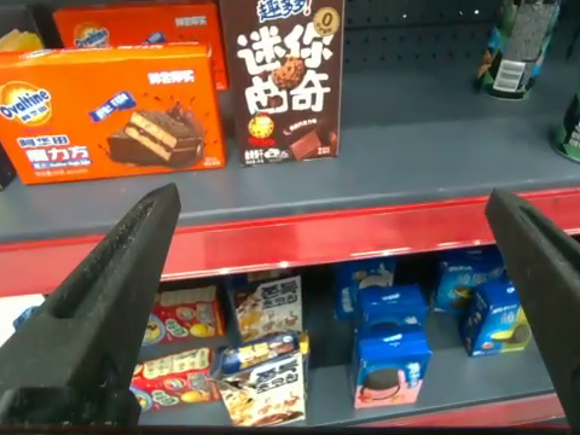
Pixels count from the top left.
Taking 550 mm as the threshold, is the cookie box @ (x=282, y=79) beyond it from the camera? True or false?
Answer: False.
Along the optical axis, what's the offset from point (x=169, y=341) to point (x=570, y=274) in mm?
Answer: -583 mm.
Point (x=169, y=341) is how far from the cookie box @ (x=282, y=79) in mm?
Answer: 508 mm.
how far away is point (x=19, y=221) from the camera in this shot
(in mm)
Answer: 308 mm.
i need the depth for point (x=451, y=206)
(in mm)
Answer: 327 mm.
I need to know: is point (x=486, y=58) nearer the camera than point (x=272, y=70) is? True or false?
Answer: False.
